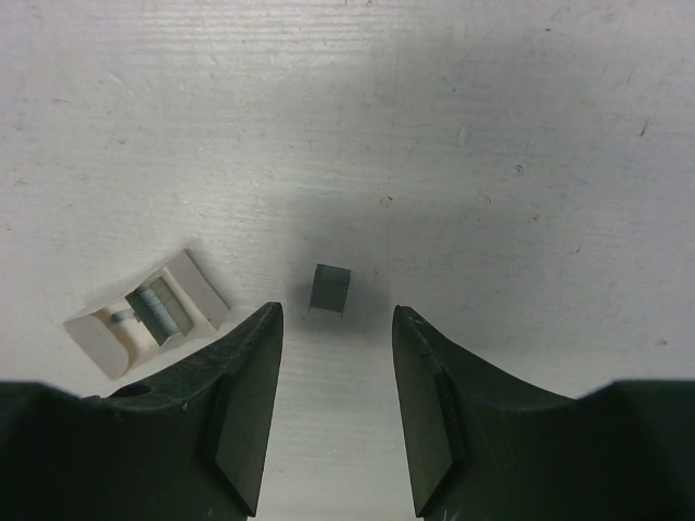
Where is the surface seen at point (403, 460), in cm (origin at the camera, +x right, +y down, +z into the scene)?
(2.6, 9.0, 18.9)

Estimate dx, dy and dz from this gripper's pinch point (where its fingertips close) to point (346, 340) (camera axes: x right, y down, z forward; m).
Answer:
(0.004, 0.013, 0.017)

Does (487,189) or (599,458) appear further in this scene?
(487,189)

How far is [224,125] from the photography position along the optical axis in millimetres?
138

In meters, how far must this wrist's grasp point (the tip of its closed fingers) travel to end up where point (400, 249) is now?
0.03

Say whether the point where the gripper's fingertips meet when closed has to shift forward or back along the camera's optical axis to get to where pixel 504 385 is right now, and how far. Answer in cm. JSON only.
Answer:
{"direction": "back", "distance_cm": 7.2}

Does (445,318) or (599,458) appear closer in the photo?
(599,458)

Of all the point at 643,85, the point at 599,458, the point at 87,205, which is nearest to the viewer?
the point at 599,458

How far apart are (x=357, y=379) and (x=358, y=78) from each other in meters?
0.11

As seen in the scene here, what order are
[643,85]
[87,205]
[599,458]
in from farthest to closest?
[87,205], [643,85], [599,458]

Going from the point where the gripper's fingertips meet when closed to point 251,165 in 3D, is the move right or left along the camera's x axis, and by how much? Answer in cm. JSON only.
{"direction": "left", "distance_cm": 2.8}

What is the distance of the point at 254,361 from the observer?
0.10 meters

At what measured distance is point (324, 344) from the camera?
0.551 feet

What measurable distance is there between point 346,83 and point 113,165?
84 millimetres

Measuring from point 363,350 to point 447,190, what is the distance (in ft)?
0.23

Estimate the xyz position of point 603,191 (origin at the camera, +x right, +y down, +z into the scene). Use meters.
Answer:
(0.084, -0.022, 0.137)

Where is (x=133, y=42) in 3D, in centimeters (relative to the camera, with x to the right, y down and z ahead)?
(-6.5, -6.6, 13.0)

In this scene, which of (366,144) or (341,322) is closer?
(366,144)

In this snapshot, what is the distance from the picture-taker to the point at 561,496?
4.3 cm

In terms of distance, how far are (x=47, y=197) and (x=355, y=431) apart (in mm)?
151

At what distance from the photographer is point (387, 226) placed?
0.15 m

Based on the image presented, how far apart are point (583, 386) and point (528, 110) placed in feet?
0.36

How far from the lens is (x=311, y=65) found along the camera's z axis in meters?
0.13

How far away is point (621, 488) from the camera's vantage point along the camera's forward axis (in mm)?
34

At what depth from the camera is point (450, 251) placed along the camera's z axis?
0.488ft

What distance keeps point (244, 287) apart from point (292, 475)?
9.9cm

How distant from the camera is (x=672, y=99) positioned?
12.5 centimetres
